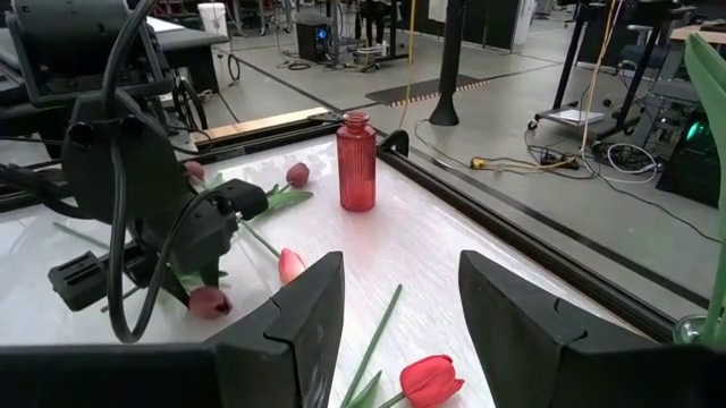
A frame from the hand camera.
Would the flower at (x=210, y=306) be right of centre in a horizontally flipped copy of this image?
yes
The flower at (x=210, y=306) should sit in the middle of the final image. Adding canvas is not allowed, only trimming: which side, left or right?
right
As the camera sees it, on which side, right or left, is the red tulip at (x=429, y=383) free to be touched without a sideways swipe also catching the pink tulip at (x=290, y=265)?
right
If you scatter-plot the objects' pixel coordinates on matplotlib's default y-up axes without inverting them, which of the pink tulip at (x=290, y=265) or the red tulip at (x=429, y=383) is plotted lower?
the pink tulip
